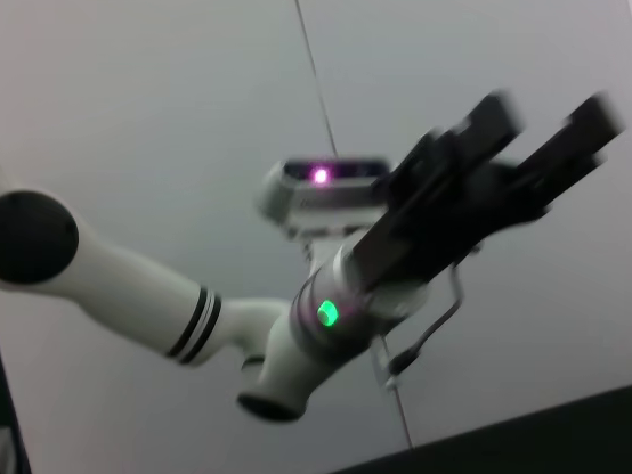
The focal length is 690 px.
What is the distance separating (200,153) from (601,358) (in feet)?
1.639

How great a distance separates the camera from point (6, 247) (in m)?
0.465

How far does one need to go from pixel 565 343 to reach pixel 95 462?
52.6cm

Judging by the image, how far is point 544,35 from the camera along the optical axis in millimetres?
775

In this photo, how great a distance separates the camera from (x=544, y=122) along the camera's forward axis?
0.774 m

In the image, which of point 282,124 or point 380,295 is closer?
point 380,295

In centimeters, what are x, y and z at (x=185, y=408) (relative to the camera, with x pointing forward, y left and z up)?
(75.2, 14.0, -18.5)

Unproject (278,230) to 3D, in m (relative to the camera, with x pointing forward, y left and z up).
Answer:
(0.757, 0.041, 0.007)

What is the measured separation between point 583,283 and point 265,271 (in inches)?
13.97

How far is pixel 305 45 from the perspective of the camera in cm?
76.2

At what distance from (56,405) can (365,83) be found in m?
0.481

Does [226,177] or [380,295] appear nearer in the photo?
[380,295]

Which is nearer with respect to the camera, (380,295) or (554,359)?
(380,295)

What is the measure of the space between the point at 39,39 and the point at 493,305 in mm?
573

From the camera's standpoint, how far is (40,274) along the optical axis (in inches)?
18.63

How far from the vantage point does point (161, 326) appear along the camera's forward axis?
20.22 inches

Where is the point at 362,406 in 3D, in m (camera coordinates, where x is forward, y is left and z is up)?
(0.761, -0.051, -0.186)

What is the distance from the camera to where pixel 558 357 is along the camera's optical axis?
772 millimetres

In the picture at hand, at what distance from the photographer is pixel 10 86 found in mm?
747

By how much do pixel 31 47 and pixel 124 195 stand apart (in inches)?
7.38

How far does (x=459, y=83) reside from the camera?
770 millimetres
